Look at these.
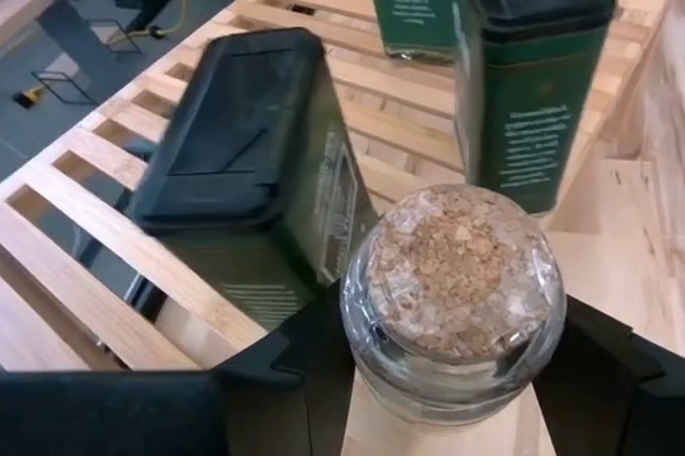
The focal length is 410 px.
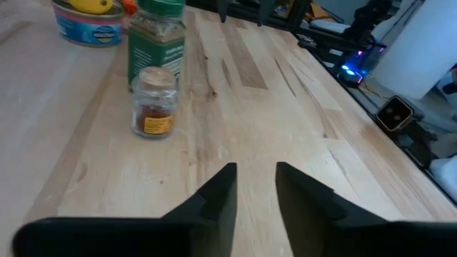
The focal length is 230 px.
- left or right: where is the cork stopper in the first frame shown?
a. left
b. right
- b.
